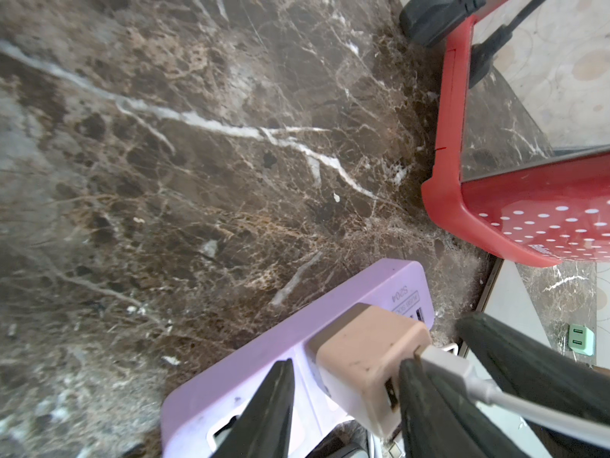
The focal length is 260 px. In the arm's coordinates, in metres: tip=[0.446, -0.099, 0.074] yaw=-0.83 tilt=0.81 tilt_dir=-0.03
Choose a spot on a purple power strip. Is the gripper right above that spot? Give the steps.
Purple power strip: pixel (203, 404)
Where the gripper would land: (343, 373)
Offset right in the image: about -0.040 m
Offset up in the image: about -0.015 m
Image right, in the arm's axes = (cos(yaw), sin(yaw)) = (cos(-0.83), sin(-0.83)) = (0.675, -0.738)
Image up, in the arm's axes = (-sin(yaw), cos(yaw)) = (0.738, 0.675)
Move = offset right * image right + offset up * image up = -0.040 * (0.675, -0.738) + (-0.015) * (0.738, 0.675) = (-0.038, 0.019) m
Goal = tip + move = (0.446, -0.099) + (-0.038, 0.019) = (0.408, -0.080) m
Length of the move = sqrt((-0.038)^2 + 0.019^2) = 0.042 m
Lined up (within 0.02 m)? 0.042 >= 0.02, so no
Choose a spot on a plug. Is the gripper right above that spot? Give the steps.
Plug: pixel (358, 350)
Where the gripper would land: (343, 373)
Offset right in the image: about 0.009 m
Offset up in the image: about 0.005 m
Image right, in the arm's axes = (cos(yaw), sin(yaw)) = (cos(-0.83), sin(-0.83)) = (0.675, -0.738)
Image up, in the arm's axes = (-sin(yaw), cos(yaw)) = (0.738, 0.675)
Move = offset right * image right + offset up * image up = 0.009 * (0.675, -0.738) + 0.005 * (0.738, 0.675) = (0.010, -0.003) m
Goal = tip + move = (0.446, -0.099) + (0.010, -0.003) = (0.456, -0.102) m
Length of the move = sqrt(0.010^2 + (-0.003)^2) = 0.010 m
Lined up (within 0.02 m)? 0.010 < 0.02, so yes
